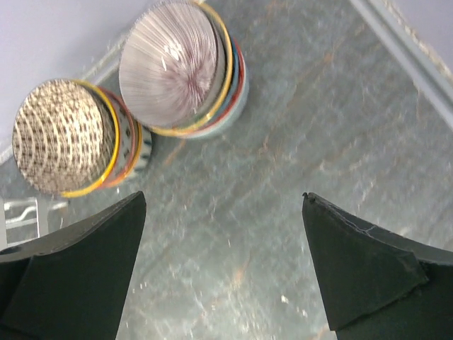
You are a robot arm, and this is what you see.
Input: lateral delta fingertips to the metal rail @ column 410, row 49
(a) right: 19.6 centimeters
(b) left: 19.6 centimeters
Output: a
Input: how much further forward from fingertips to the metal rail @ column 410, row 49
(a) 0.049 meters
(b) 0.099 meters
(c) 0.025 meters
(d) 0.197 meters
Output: d
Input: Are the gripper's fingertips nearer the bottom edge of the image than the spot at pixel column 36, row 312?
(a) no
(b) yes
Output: a
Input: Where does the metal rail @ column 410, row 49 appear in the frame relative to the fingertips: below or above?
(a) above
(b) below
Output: a
